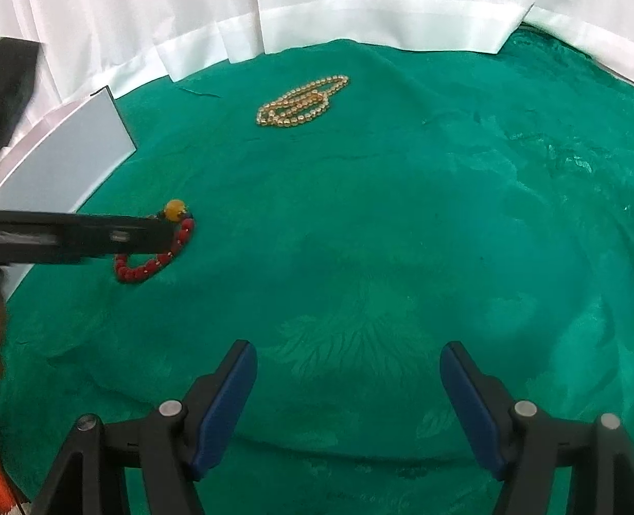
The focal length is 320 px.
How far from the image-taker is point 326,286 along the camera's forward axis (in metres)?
0.166

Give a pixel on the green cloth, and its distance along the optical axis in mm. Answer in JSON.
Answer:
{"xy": [455, 237], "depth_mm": 167}

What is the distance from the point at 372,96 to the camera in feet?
0.940

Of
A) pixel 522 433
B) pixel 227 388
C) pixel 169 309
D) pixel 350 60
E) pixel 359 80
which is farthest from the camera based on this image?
pixel 350 60

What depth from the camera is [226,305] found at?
172 millimetres

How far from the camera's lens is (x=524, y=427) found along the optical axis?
5.7 cm

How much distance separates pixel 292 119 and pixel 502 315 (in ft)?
0.834

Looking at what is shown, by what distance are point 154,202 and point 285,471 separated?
0.241m

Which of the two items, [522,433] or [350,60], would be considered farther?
[350,60]

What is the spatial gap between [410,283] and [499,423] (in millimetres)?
99

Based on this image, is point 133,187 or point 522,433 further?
point 133,187

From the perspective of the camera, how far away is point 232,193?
235 millimetres

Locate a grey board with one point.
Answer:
(56, 160)

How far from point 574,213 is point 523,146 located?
3.04 inches

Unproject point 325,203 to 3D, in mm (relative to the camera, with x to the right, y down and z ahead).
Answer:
(5, -35, 205)

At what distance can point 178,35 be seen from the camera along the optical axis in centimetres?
45.4

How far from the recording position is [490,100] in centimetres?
25.5

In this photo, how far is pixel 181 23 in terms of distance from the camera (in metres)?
0.438

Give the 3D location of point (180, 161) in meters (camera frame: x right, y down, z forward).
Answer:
(-0.141, -0.097, 0.293)
